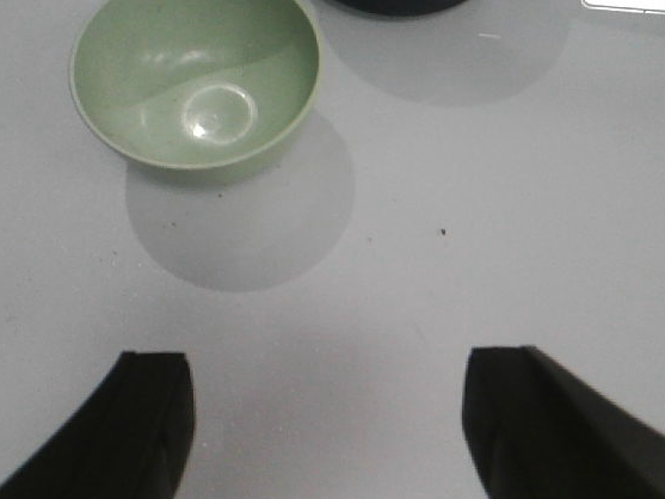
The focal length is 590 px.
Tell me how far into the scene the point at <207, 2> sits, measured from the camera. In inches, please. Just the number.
14
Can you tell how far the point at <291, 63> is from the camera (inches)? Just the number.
14
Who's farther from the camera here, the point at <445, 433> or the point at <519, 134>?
point at <519, 134>
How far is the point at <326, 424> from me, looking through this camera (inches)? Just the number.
12
